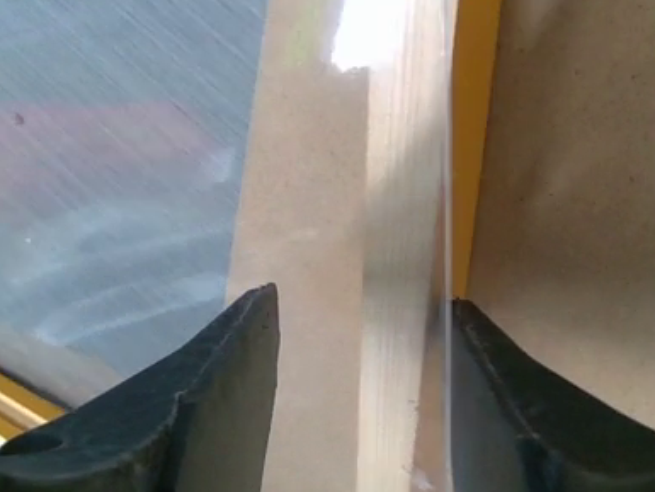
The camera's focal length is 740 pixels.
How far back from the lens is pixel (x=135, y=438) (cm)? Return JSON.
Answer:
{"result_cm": 7.8}
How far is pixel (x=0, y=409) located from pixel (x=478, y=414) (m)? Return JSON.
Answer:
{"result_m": 0.285}
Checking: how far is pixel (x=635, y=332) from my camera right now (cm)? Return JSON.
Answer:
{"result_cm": 14.5}
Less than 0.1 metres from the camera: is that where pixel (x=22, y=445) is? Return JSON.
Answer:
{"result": true}
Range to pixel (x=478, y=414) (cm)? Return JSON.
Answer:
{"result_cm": 8.5}
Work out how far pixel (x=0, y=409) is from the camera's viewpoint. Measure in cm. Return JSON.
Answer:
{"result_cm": 31.9}
